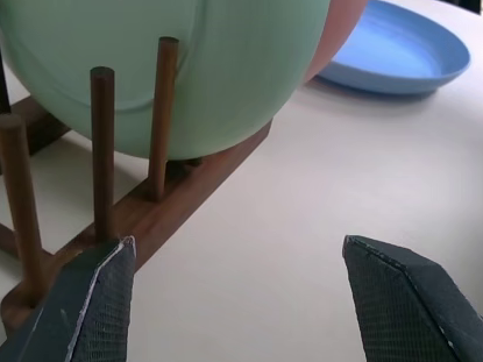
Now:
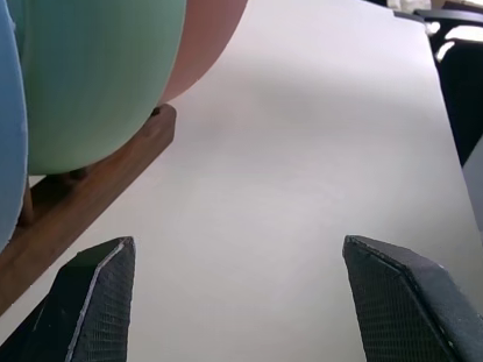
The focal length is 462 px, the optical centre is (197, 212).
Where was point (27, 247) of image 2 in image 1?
[156, 220]
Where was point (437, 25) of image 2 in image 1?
out of view
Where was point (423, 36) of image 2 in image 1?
out of view
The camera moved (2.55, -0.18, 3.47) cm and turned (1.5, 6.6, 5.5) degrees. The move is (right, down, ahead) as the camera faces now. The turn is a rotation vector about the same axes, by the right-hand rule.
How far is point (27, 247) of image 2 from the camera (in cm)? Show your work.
Match in image 1: (156, 220)
Lens distortion: small
Corrected for the turn = (156, 220) rotated by (-1.5, -6.6, -5.5) degrees = (103, 239)
Shift in x = 103 - 27 = 76 px
Pixels from centre = 103 - 197 = -94 px
Depth = (focal length * move right - pixels from centre * move ahead) / shift = (462 * 2.55 - (-94) * 3.47) / 76 = (1178.1 - (-326.18)) / 76 = 1504.28 / 76 = 19.8 cm
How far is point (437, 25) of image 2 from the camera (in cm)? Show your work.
Match in image 1: out of view, so can't triangulate
Depth ≈ 94.1 cm
